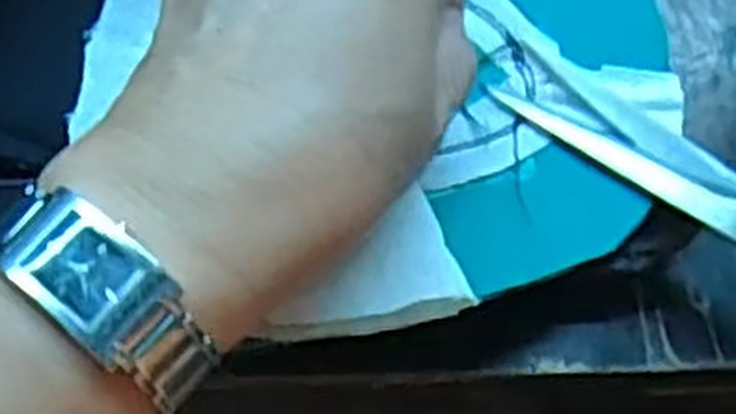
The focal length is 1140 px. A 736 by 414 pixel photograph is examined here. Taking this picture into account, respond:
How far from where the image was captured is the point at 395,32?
252 millimetres

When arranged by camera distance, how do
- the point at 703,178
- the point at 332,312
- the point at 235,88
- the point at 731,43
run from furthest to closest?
the point at 731,43, the point at 703,178, the point at 332,312, the point at 235,88

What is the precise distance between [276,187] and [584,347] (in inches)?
5.83

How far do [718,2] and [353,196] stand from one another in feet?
0.60

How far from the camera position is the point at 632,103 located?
13.57 inches

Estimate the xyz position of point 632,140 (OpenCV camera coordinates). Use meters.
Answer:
(0.073, -0.019, 0.339)

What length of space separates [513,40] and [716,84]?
63mm

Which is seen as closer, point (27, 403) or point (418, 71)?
point (27, 403)

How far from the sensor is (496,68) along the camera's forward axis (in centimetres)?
34.4

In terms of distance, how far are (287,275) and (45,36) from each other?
0.13m

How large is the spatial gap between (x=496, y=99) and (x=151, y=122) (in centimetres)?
13.4

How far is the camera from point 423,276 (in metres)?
0.29

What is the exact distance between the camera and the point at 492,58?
1.132 ft

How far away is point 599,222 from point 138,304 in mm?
158

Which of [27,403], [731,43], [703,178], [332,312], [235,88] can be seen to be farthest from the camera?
[731,43]

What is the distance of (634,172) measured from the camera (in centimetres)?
33.6

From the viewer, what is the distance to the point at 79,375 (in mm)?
212

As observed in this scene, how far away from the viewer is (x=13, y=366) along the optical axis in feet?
0.69

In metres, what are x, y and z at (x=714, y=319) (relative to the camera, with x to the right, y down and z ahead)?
(0.098, 0.032, 0.357)

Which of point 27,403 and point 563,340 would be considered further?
point 563,340

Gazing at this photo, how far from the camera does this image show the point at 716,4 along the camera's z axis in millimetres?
375

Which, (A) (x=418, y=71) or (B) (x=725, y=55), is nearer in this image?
(A) (x=418, y=71)

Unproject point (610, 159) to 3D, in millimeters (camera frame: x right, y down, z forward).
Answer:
(67, -14, 337)
